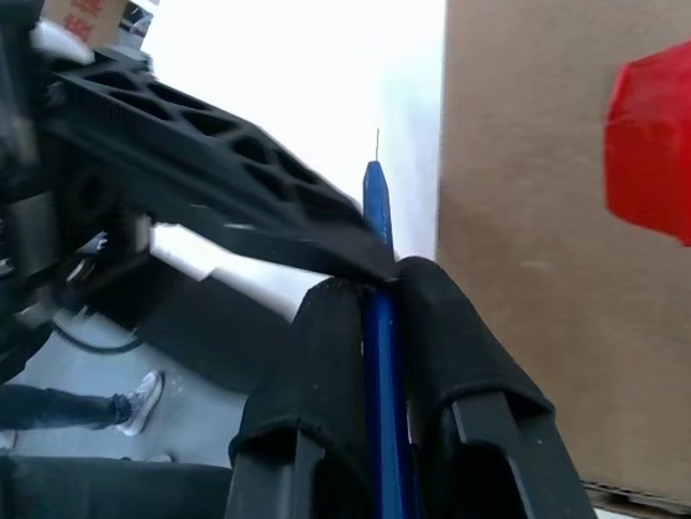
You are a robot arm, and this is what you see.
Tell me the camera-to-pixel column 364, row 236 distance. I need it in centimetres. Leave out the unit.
9.3
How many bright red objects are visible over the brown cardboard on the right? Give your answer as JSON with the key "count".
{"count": 1}
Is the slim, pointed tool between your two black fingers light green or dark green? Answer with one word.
Blue
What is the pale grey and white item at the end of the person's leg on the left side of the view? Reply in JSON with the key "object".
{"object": "shoe"}
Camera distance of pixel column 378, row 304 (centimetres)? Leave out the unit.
8.1
